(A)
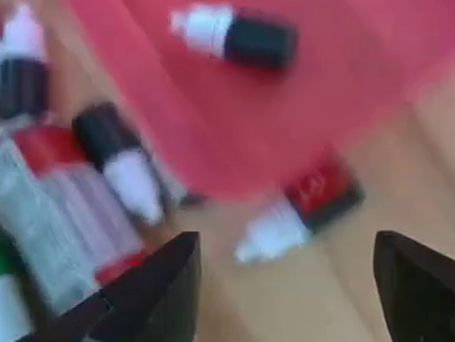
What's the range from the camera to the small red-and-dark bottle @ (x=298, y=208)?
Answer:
0.164 meters
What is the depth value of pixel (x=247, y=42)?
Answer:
0.172 meters
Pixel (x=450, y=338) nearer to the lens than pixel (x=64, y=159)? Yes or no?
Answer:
yes
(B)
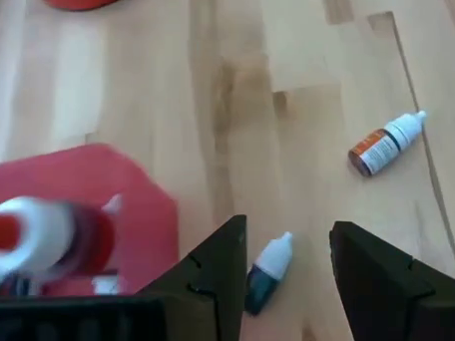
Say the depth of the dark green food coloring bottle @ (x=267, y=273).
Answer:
0.176 meters
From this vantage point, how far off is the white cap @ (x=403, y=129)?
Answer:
0.169 meters
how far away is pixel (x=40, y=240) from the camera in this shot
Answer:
0.125 meters
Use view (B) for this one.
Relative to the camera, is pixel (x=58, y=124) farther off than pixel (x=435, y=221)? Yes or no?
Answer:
yes
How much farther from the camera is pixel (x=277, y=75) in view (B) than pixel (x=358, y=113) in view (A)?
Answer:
0.047 meters
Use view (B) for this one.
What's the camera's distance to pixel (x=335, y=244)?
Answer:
0.095 meters
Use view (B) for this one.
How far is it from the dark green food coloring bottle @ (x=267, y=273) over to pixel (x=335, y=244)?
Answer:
0.089 meters
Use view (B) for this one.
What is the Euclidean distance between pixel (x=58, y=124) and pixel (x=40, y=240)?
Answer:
0.172 meters
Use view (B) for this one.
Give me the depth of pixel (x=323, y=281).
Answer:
0.175 meters
